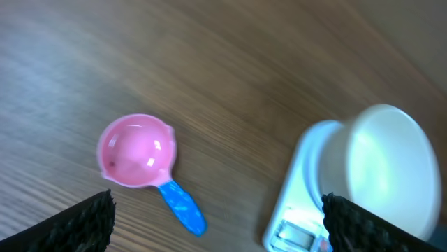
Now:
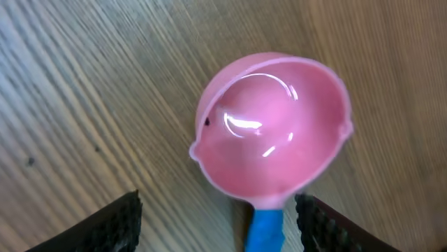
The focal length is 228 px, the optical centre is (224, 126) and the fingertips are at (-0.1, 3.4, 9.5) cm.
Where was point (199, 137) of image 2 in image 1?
[104, 169]
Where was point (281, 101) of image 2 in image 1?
[144, 137]
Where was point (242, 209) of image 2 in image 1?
[149, 190]
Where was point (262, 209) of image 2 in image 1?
[160, 184]
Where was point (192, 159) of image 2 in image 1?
[106, 179]
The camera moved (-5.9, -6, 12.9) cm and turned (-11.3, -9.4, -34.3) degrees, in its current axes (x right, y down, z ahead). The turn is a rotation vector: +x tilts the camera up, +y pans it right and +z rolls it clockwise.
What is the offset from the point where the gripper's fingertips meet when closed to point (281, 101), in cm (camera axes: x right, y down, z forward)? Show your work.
Same point in image 1: (144, 137)
Lens distortion: small
Corrected for the turn = (144, 137) rotated by (11.3, 9.4, 34.3) degrees = (201, 59)
Parallax in x = 201 − 281 = -80 px
Pixels from centre = 201 − 224 = -23 px
Depth = (focal length × move right − pixels from centre × move ahead) / parallax = (228 × (-5.9) − (-23) × 12.9) / (-80) = (-1345.2 − (-296.7)) / (-80) = -1048.5 / (-80) = 13.1 cm
Right of the camera = (x − centre x) × depth / focal length = (281 − 224) × 13.1 / 228 = 3.3 cm
Down from the camera = (y − centre y) × depth / focal length = (101 − 126) × 13.1 / 228 = -1.4 cm
From the fingertips = (right, down, depth) − fingertips = (3.3, -1.4, 13.1) − (-0.1, 3.4, 9.5) = (3.4, -4.8, 3.6) cm
Between the fingers? no
